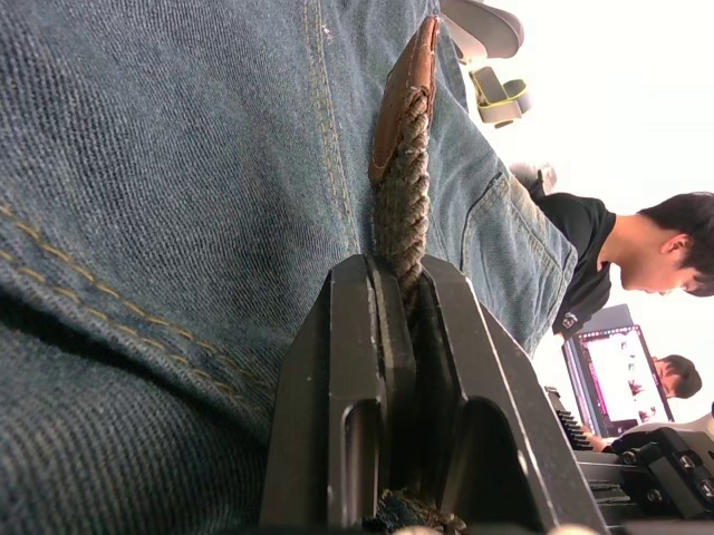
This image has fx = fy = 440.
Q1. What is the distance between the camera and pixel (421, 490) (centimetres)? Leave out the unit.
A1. 7

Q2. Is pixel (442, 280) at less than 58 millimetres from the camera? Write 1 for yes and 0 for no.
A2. 0

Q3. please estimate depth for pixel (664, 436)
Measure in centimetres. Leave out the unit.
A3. 17

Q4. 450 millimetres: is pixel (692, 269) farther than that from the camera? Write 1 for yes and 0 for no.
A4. 1

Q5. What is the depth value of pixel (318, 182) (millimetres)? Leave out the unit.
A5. 136

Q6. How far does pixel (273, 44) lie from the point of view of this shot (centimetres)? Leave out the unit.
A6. 14

